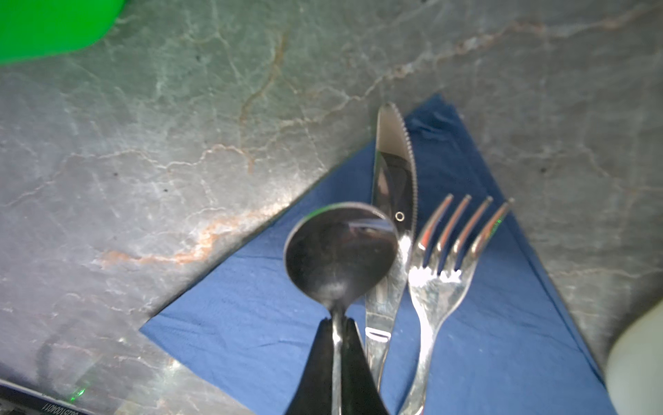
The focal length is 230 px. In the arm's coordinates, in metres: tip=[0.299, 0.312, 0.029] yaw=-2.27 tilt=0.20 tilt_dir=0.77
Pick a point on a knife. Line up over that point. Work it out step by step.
Knife: at (381, 313)
Going straight down, the gripper lands at: (339, 300)
Error right in the image ≈ 0.019 m
Error up in the image ≈ 0.001 m
Image right, in the arm's axes = (cos(yaw), sin(yaw)) = (cos(-2.27), sin(-2.27)) = (-0.644, -0.765)
Image up, in the arm's axes = (-sin(yaw), cos(yaw)) = (0.765, -0.644)
Move = error right × image right + error up × image up = 0.019 × (-0.644, -0.765) + 0.001 × (0.765, -0.644) = (-0.011, -0.015) m
Target = tip + move = (0.299, 0.312) + (-0.011, -0.015) = (0.288, 0.297) m
Length of the move = √((-0.011)² + (-0.015)²) = 0.019 m
Lined up already (within 0.02 m)? 0.019 < 0.02, so yes
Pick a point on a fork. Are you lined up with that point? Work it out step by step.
Fork: at (438, 291)
Going straight down, the gripper lands at: (339, 300)
Error right in the image ≈ 0.040 m
Error up in the image ≈ 0.015 m
Image right, in the arm's axes = (cos(yaw), sin(yaw)) = (cos(-2.27), sin(-2.27)) = (-0.644, -0.765)
Image up, in the arm's axes = (-sin(yaw), cos(yaw)) = (0.765, -0.644)
Move = error right × image right + error up × image up = 0.040 × (-0.644, -0.765) + 0.015 × (0.765, -0.644) = (-0.014, -0.040) m
Target = tip + move = (0.299, 0.312) + (-0.014, -0.040) = (0.285, 0.272) m
Length of the move = √((-0.014)² + (-0.040)²) = 0.042 m
Lined up (within 0.02 m)? 0.042 ≥ 0.02, so no
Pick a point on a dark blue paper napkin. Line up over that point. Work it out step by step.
Dark blue paper napkin: at (514, 363)
Going straight down, the gripper lands at: (339, 300)
Error right in the image ≈ 0.079 m
Error up in the image ≈ -0.021 m
Image right, in the arm's axes = (cos(yaw), sin(yaw)) = (cos(-2.27), sin(-2.27)) = (-0.644, -0.765)
Image up, in the arm's axes = (-sin(yaw), cos(yaw)) = (0.765, -0.644)
Move = error right × image right + error up × image up = 0.079 × (-0.644, -0.765) + (-0.021) × (0.765, -0.644) = (-0.067, -0.047) m
Target = tip + move = (0.299, 0.312) + (-0.067, -0.047) = (0.232, 0.265) m
Length of the move = √((-0.067)² + (-0.047)²) = 0.082 m
Lined up already (within 0.02 m)? 0.082 ≥ 0.02, so no
